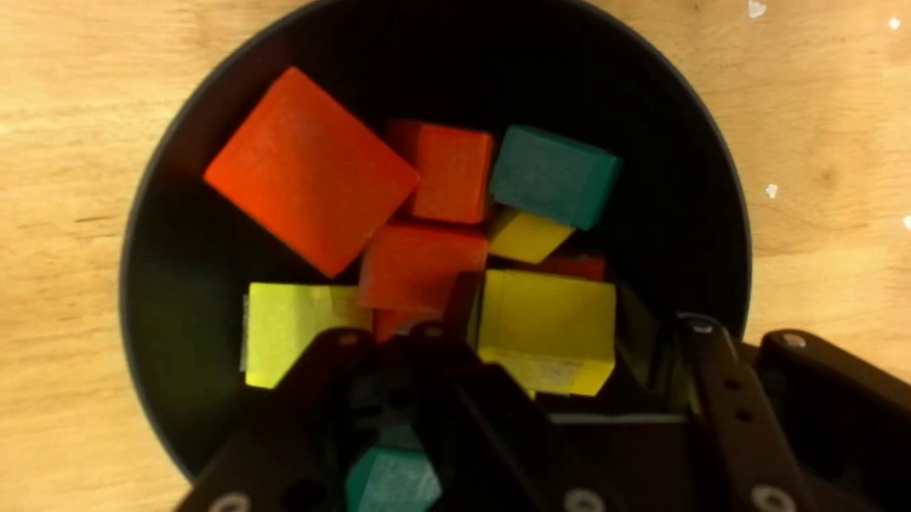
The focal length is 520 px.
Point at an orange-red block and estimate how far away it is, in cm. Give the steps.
Pixel: (304, 169)
Edge pixels: (245, 120), (379, 227)
Span in the image = √((379 - 245)² + (227 - 120)²) = 171 px
Real span ≈ 4.5 cm
Distance = focal length · real span / span in the image = 520 · 4.5 / 171 = 13.7 cm
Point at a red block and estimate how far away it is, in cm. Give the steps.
Pixel: (447, 151)
Edge pixels: (429, 219), (441, 126)
Span in the image = √((441 - 429)² + (219 - 126)²) = 94 px
Real span ≈ 2.8 cm
Distance = focal length · real span / span in the image = 520 · 2.8 / 94 = 15.5 cm
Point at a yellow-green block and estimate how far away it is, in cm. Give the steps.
Pixel: (549, 313)
Edge pixels: (541, 391), (555, 275)
Span in the image = √((555 - 541)² + (391 - 275)²) = 117 px
Real span ≈ 3.6 cm
Distance = focal length · real span / span in the image = 520 · 3.6 / 117 = 16.0 cm
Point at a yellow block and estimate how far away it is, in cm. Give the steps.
Pixel: (527, 235)
Edge pixels: (490, 227), (557, 247)
Span in the image = √((557 - 490)² + (247 - 227)²) = 70 px
Real span ≈ 2.3 cm
Distance = focal length · real span / span in the image = 520 · 2.3 / 70 = 17.1 cm
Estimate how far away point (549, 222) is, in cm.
16.4
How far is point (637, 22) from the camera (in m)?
0.198
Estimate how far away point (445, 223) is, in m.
0.166
